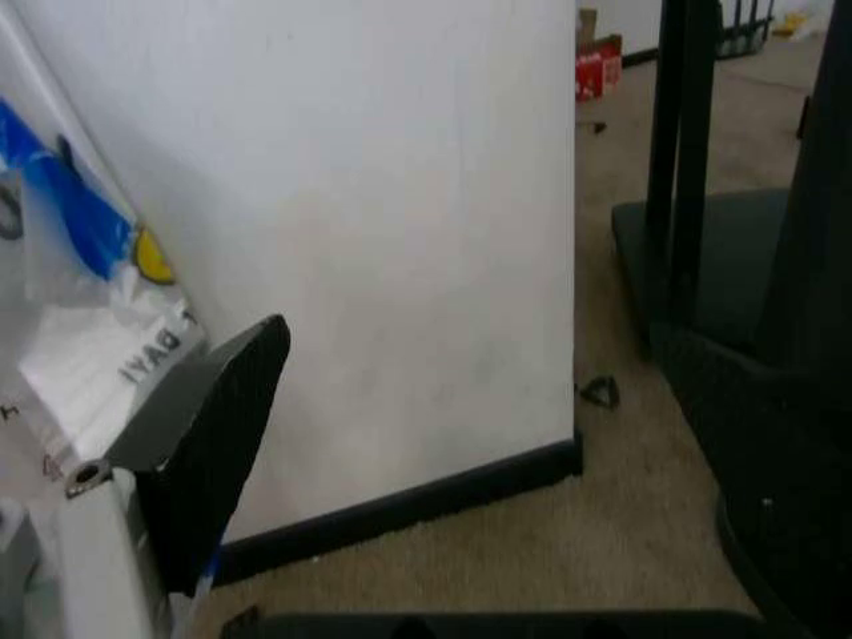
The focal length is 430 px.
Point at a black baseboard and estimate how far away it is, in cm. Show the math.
Position in the image: (537, 469)
Edges: (218, 569), (582, 451)
Apparent size = √((582 - 218)² + (569 - 451)²) = 383 px
Physical size ≈ 51.4 cm
Depth = focal length · physical size / apparent size = 430 · 51.4 / 383 = 57.7 cm
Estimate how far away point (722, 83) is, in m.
1.811
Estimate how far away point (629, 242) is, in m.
0.901
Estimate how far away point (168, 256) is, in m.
0.422
